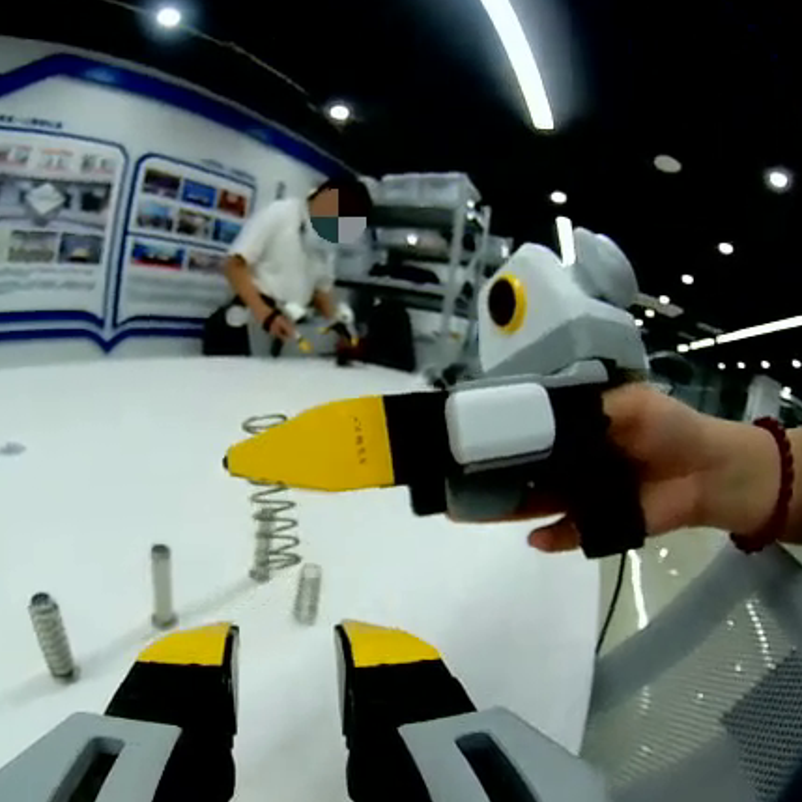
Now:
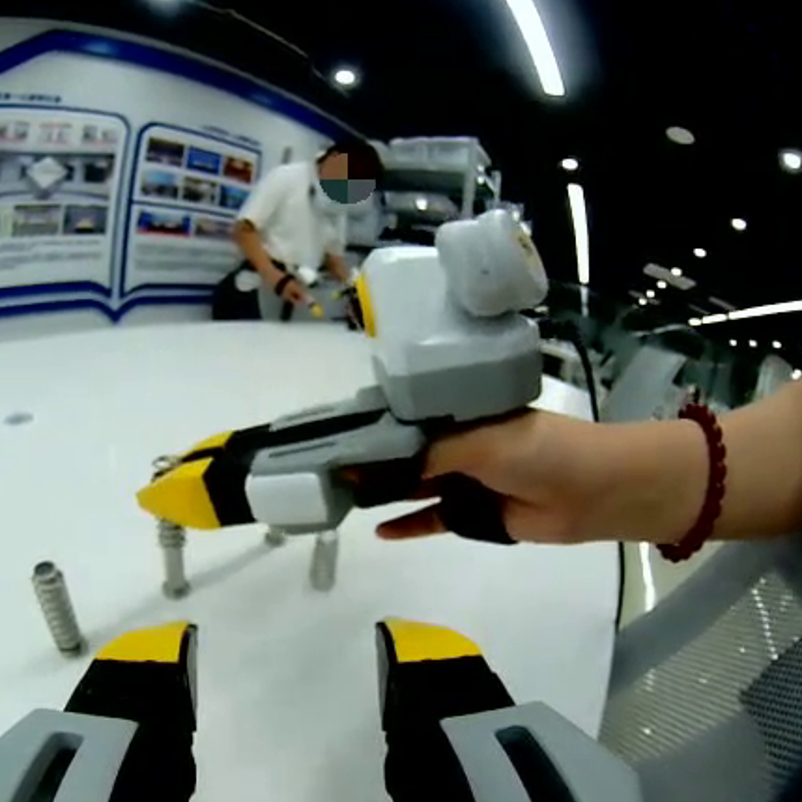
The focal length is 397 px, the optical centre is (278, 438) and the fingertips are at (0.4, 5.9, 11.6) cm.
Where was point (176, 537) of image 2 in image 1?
[165, 570]
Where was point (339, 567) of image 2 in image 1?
[321, 602]
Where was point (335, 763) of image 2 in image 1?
[317, 781]
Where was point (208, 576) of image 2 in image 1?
[195, 609]
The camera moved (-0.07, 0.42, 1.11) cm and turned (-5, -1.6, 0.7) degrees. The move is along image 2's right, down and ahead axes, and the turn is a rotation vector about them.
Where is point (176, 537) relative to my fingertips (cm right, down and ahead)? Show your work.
Same point in image 1: (165, 570)
Lens distortion: small
Corrected for the turn = (165, 570) rotated by (5, 1.6, -0.7) degrees = (181, 533)
Disparity in x = 181 - 176 = 5 px, too small to triangulate
Depth ≈ 20.2 cm
Right of the camera ≈ -5.4 cm
Down from the camera ≈ 5.3 cm
From the fingertips = (right, down, depth) - fingertips = (-5.4, 5.3, 20.2) - (0.4, 5.9, 11.6) = (-5.8, -0.6, 8.6) cm
Between the fingers? no
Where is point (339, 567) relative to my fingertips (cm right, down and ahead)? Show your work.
Same point in image 1: (321, 602)
Lens distortion: small
Corrected for the turn = (321, 602) rotated by (5, 1.6, -0.7) degrees = (332, 563)
Disparity in x = 332 - 339 = -7 px, too small to triangulate
Depth ≈ 25.9 cm
Right of the camera ≈ 4.1 cm
Down from the camera ≈ 8.9 cm
From the fingertips = (right, down, depth) - fingertips = (4.1, 8.9, 25.9) - (0.4, 5.9, 11.6) = (3.7, 3.0, 14.3) cm
Between the fingers? no
